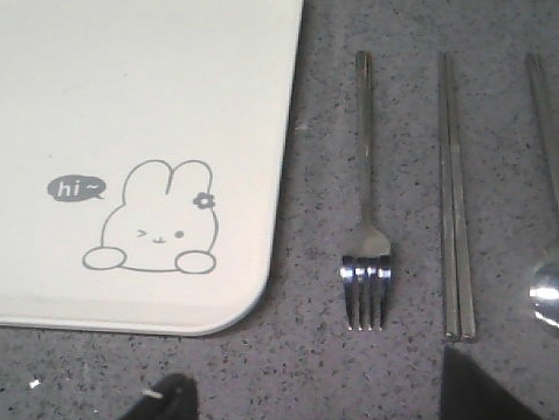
1. L/R offset to the fork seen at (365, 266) from the tips?
Maybe 0.9 in to the right.
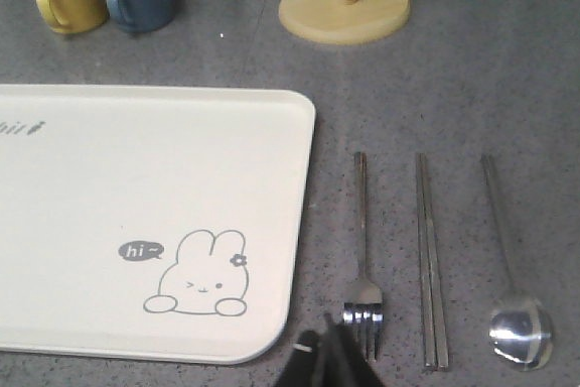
2. L/R offset to the white plate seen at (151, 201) from the tips?
Maybe 5.3 in to the left.
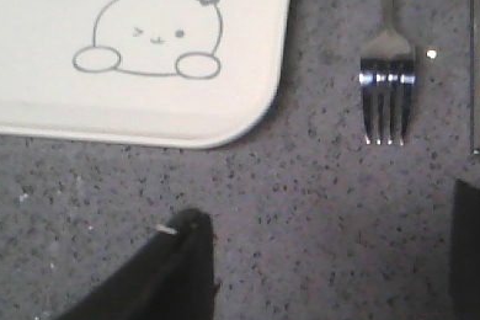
3. L/R offset to the fork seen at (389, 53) from the tips?
Maybe 1.0 in to the right.
